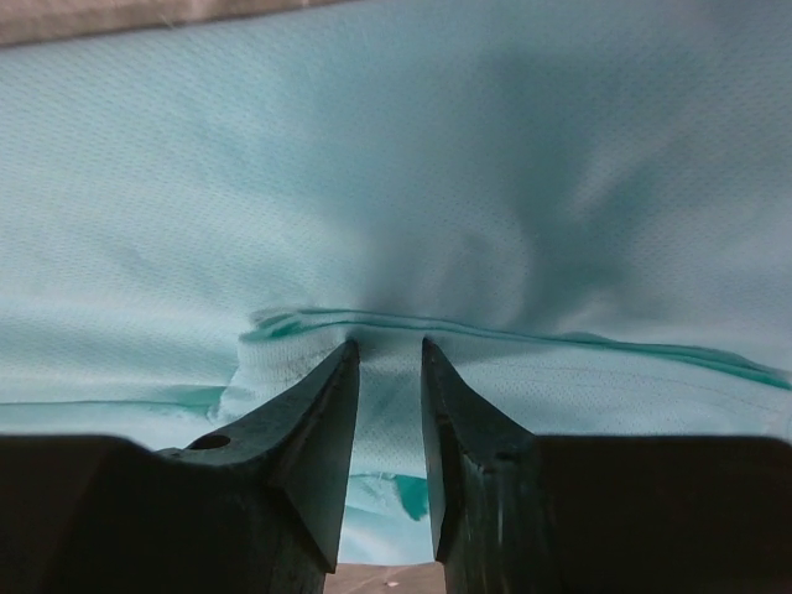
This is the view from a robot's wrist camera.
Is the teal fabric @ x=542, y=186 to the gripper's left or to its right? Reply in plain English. Relative to the end effector, the teal fabric falls on the right.
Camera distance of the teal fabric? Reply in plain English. From the viewpoint of this photo, the teal fabric is 4.7 inches away.
